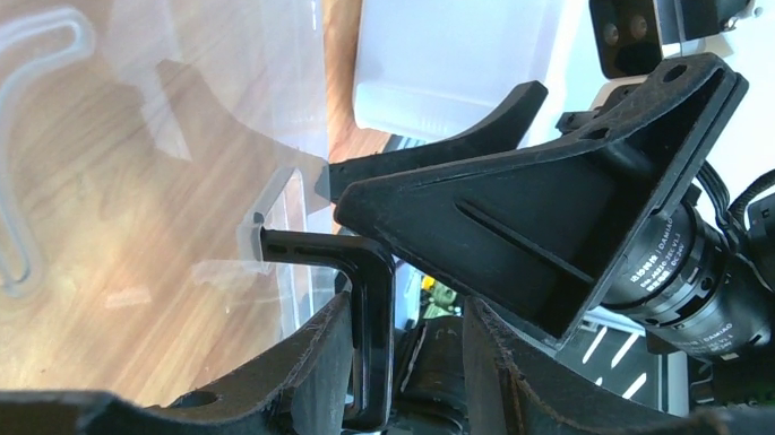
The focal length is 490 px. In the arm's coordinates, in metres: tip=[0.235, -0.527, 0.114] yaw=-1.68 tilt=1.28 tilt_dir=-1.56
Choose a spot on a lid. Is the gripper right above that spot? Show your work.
Lid: at (123, 87)
Where the gripper would land: (130, 238)
Gap right in the picture ≈ 0.020 m
Gap up in the picture ≈ 0.046 m
Picture right, in the arm's axes = (cos(yaw), sin(yaw)) = (cos(-1.68), sin(-1.68)) = (-0.109, -0.994)
Picture up, in the arm's axes = (-sin(yaw), cos(yaw)) = (0.994, -0.109)
Move = gap right × picture right + gap up × picture up = 0.020 × (-0.109, -0.994) + 0.046 × (0.994, -0.109) = (0.044, -0.025) m
New position = tip + move = (0.235, -0.527) + (0.044, -0.025) = (0.279, -0.552) m
Length of the move = √(0.044² + (-0.025)²) = 0.051 m
Lined up (within 0.02 m)? 0.051 ≥ 0.02, so no
